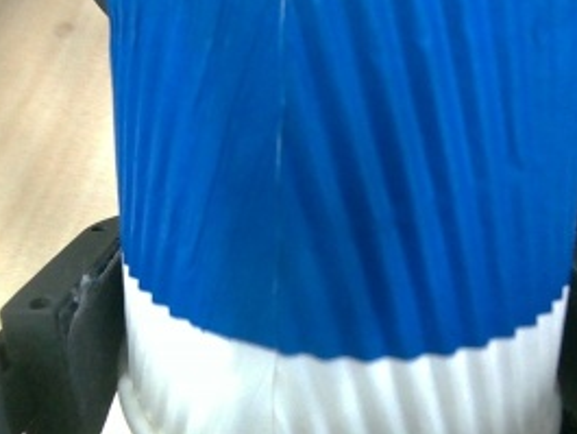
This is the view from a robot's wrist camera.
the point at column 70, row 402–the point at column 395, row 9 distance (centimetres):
6
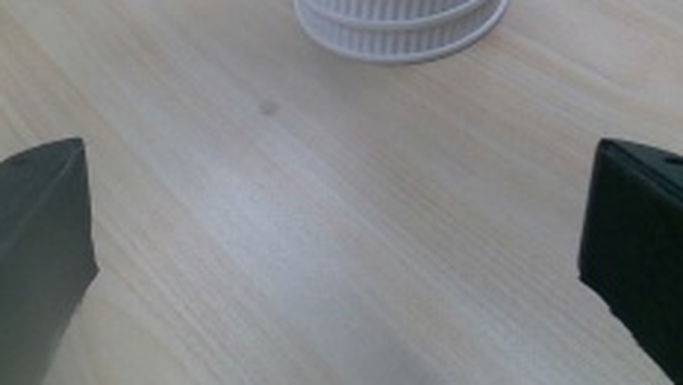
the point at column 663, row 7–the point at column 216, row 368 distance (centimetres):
18
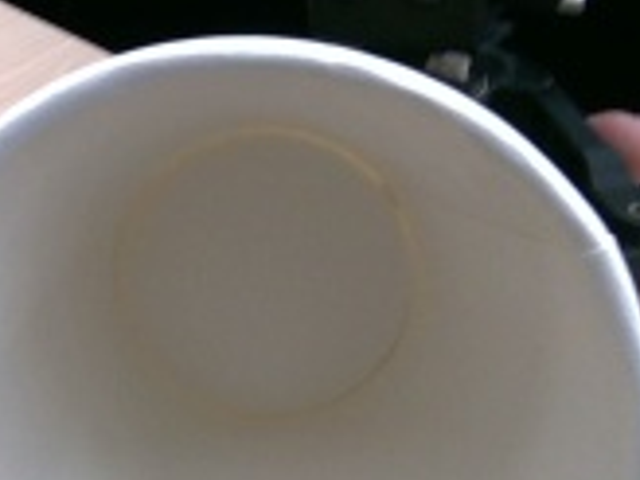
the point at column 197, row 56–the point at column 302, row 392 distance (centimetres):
7
